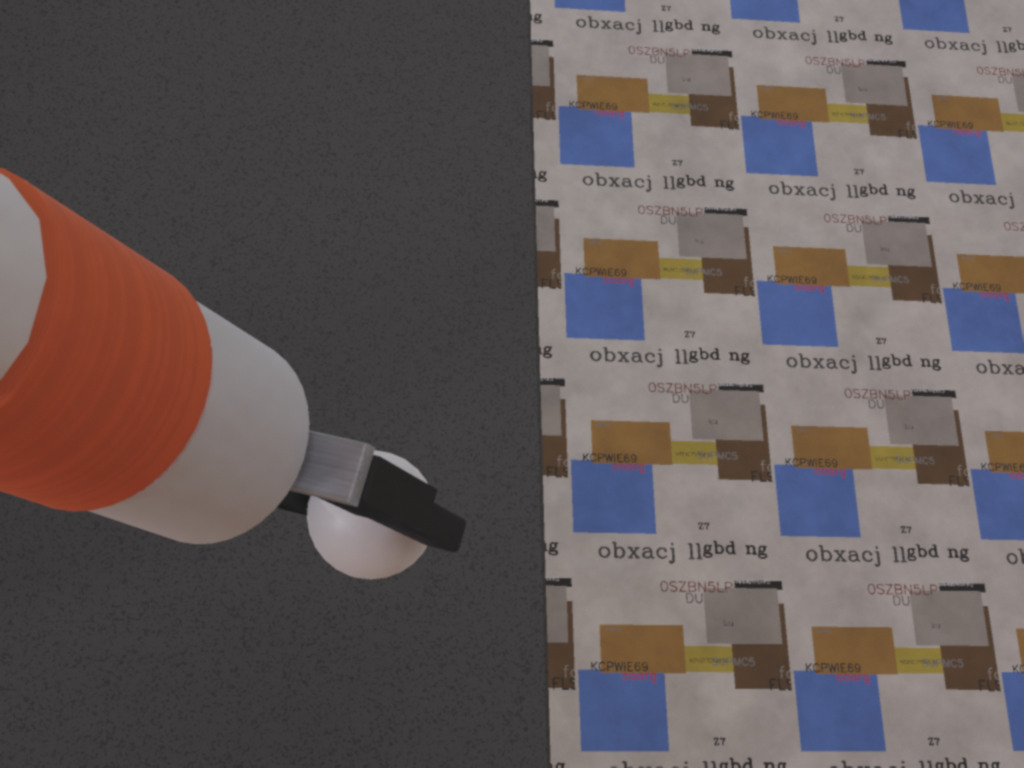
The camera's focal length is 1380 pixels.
How far does the camera sit from the surface at (56, 215)? Answer in cm.
27.4 cm
The surface at (115, 345) and the surface at (20, 371): distance? Answer in cm.
2.4 cm
What's the camera depth reading for the surface at (81, 517)? Answer in cm.
62.4 cm
From the viewpoint of this shot, is the surface at (20, 371) under 10 cm away?
nope
Give the range difference of the surface at (216, 337) relative to the surface at (115, 345). Answer in cm.
4.5 cm
I want to know how far the surface at (660, 551) is from the camera. Answer in cm.
138.6 cm
For this image, is the surface at (223, 470) less than 80 cm away from the camera?
yep
What is the distance between the surface at (216, 337) and the surface at (81, 517), measured point to point? Answer in cm.
33.1 cm
